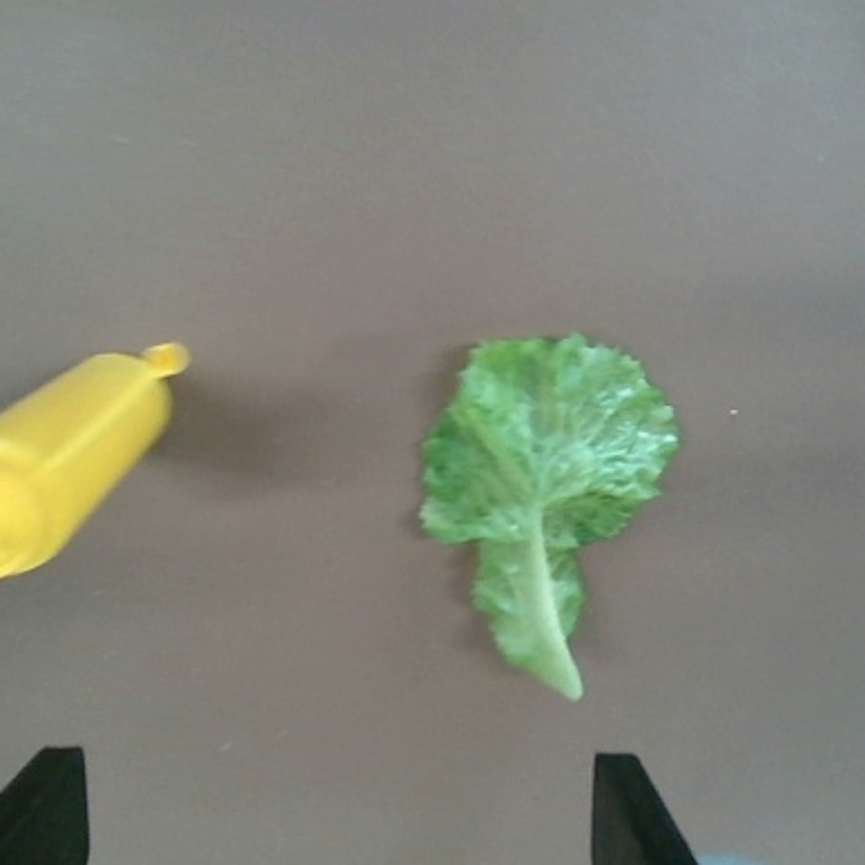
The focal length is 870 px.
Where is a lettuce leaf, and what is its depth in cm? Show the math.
Pixel: (556, 438)
Edges: (484, 615), (589, 344)
Size in the image = sqrt((589 - 484)^2 + (615 - 344)^2) = 291 px
Actual size: about 13.8 cm
Depth = focal length * actual size / size in the image = 870 * 13.8 / 291 = 41.3 cm
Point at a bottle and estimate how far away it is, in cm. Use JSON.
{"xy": [1, 498], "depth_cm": 25.9}
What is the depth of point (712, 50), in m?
0.358
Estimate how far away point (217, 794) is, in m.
0.478
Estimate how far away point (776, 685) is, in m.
0.459
